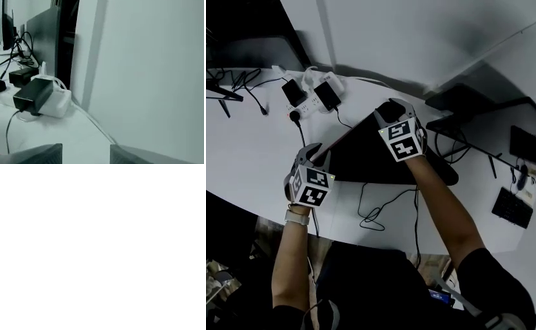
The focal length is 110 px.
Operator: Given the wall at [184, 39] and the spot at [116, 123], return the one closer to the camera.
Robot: the wall at [184, 39]
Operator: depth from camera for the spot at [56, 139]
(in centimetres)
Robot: approx. 18.2 cm
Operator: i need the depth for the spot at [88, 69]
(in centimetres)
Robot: approx. 34.4 cm
